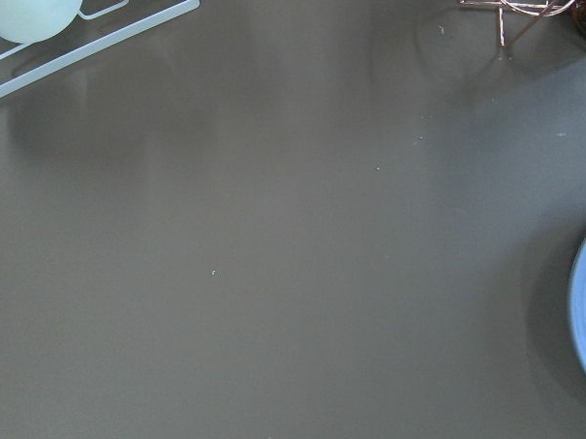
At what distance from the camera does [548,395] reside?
386 millimetres

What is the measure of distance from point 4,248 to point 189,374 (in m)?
0.19

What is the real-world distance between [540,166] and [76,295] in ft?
1.39

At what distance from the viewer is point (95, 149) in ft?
1.28

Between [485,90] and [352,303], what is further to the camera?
[485,90]

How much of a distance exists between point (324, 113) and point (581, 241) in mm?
256

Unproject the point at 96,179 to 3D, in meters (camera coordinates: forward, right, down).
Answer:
(0.388, -0.169, -0.034)

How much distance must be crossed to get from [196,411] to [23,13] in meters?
0.32

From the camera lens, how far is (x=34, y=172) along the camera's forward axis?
15.19 inches

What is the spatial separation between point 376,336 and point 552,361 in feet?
0.51

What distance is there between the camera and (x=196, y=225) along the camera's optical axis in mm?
387

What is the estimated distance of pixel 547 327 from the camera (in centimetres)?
39.2

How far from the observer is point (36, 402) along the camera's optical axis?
364 millimetres

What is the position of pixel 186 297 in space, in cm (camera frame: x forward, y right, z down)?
(38.0, -9.0, 6.6)

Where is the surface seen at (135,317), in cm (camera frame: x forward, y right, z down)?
(37.6, -13.2, 8.2)

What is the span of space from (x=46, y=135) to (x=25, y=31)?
107mm

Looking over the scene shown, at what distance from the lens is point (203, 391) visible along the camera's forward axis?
0.37m

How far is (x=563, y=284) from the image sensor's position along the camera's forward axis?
0.40 metres

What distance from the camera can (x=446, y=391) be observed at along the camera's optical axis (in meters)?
0.38

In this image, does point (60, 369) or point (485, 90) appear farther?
point (485, 90)

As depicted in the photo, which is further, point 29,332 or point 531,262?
point 531,262
